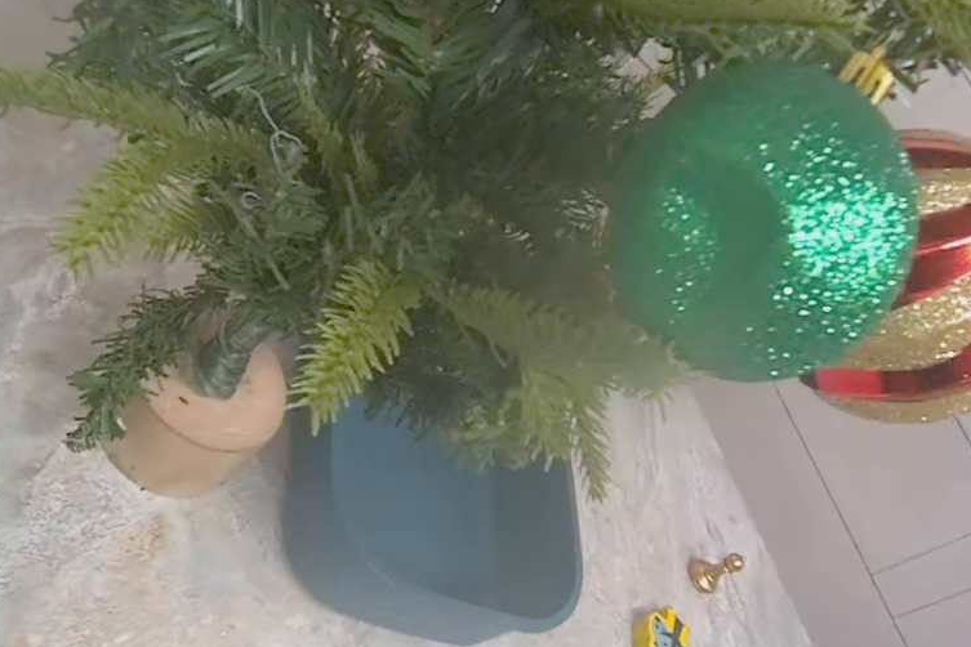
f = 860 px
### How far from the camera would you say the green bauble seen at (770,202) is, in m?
The camera is 0.15 meters from the green bauble seen at (770,202).

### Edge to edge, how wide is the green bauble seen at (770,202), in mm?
About 52 millimeters, judging by the image.

